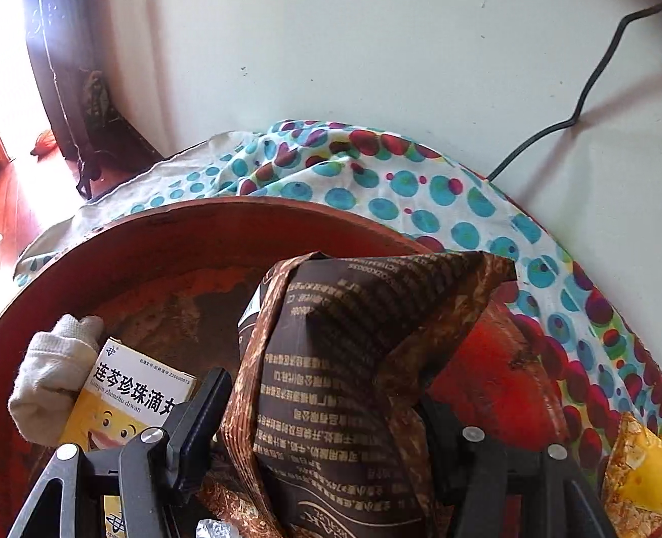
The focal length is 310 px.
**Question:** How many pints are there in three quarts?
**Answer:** There are six pints in three quarts.

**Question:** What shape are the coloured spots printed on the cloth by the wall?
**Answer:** Round dots

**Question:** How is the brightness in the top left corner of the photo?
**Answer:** It is very bright and washed out by light coming in there.

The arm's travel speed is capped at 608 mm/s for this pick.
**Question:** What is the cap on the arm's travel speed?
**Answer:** 608 mm/s

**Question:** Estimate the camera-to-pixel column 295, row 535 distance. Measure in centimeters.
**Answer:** 6 cm

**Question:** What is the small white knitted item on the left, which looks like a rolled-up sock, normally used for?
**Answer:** A sock is worn on the foot to keep it warm and comfortable inside a shoe.

